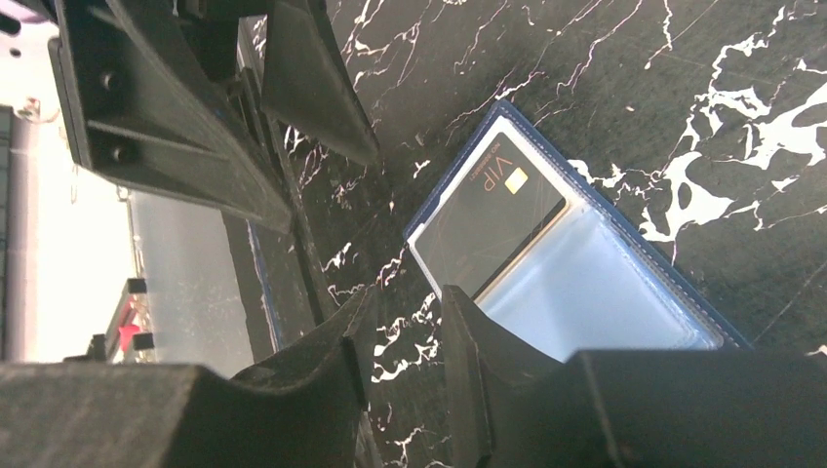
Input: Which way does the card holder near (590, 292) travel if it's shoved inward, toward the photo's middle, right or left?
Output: Left.
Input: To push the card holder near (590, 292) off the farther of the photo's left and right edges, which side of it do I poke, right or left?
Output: Right.
